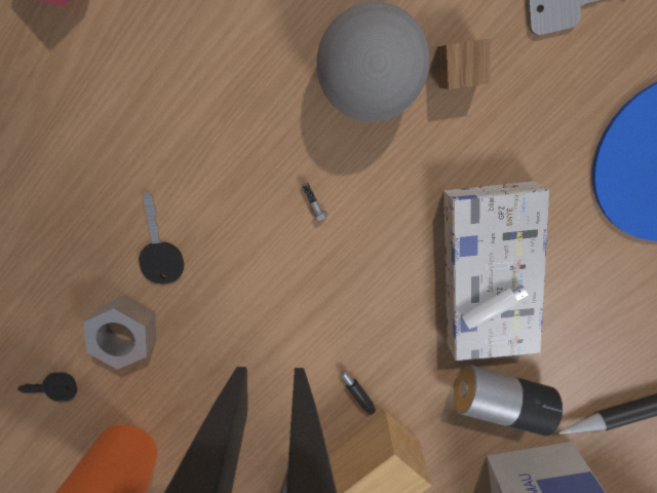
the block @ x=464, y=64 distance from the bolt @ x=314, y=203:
11 cm
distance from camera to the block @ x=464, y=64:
26 cm
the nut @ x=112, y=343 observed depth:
32 cm
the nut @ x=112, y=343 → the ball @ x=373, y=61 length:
24 cm
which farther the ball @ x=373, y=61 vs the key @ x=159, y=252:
the key
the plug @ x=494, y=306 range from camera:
29 cm
